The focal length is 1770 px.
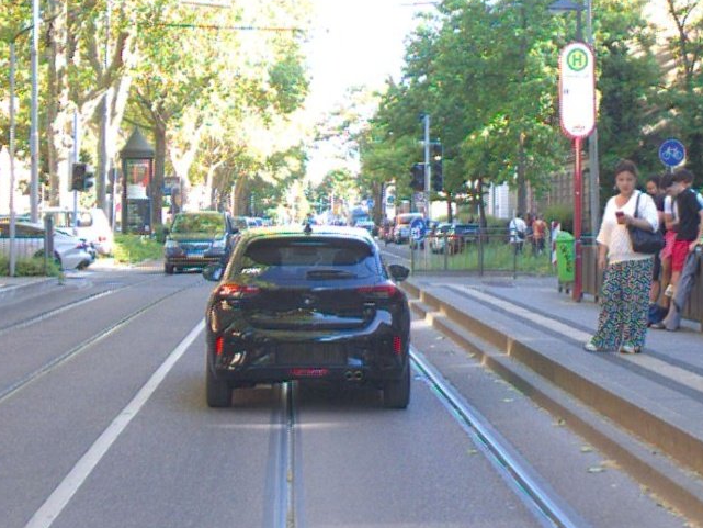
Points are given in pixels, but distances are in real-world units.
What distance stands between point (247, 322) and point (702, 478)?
5.12m

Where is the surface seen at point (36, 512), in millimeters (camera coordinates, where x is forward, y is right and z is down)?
(9276, -1642, 1230)

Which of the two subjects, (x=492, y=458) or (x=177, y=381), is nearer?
(x=492, y=458)

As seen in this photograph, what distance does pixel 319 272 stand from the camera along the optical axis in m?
13.9

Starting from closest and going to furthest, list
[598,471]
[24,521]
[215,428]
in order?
[24,521], [598,471], [215,428]

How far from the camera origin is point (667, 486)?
9.87 m

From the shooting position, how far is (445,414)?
14.1 metres

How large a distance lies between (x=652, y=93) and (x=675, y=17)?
3347 millimetres

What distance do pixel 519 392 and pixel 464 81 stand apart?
48.6 meters

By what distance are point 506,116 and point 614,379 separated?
60835mm

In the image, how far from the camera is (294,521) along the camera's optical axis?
9.14m

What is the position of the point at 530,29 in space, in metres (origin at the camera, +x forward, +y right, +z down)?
(63.83, 6.47, -8.08)

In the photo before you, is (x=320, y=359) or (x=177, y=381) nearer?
(x=320, y=359)

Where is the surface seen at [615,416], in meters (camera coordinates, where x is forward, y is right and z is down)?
(12.58, 1.87, 1.03)

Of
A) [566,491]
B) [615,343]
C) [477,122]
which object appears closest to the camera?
[566,491]

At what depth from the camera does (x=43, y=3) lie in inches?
2407

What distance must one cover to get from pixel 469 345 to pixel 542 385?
19.3 ft

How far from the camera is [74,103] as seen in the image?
6253cm

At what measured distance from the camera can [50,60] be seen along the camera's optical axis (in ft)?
200

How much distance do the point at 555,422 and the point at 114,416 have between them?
11.1ft

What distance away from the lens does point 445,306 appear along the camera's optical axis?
26.6m

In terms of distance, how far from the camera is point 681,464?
10.1 m
